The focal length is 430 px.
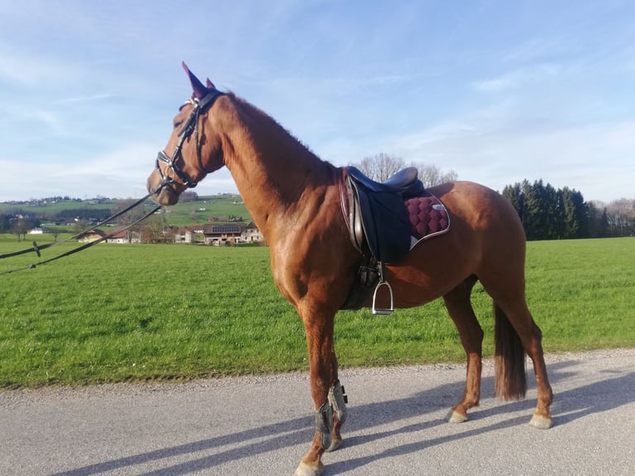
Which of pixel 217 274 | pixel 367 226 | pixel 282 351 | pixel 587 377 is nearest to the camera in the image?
pixel 367 226

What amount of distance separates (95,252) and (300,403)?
37.1 metres

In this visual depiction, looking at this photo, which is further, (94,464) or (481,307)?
(481,307)

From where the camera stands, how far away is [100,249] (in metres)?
42.1

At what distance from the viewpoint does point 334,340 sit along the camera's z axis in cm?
698

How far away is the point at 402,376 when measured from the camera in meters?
5.13

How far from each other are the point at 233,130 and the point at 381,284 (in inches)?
67.5

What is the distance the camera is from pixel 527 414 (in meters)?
4.18

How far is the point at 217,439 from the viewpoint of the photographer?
369 cm

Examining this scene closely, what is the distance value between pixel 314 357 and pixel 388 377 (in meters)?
2.11

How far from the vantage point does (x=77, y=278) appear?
57.0 ft

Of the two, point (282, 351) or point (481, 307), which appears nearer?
point (282, 351)

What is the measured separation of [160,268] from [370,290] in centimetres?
1964

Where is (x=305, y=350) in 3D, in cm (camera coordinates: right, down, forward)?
(-18, 167, 633)

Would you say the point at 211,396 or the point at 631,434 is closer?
the point at 631,434

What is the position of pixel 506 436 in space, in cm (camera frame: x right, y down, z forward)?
(165, 174, 373)

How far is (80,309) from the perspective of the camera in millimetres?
10573

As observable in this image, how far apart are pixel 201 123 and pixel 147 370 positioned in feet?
11.5

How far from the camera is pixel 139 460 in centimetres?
337

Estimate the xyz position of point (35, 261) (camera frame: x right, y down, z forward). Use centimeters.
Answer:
(-1756, 147, 2655)

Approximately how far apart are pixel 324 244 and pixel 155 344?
15.3 feet

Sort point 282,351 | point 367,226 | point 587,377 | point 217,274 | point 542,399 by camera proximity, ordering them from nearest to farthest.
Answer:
point 367,226, point 542,399, point 587,377, point 282,351, point 217,274

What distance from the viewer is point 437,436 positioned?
376 cm
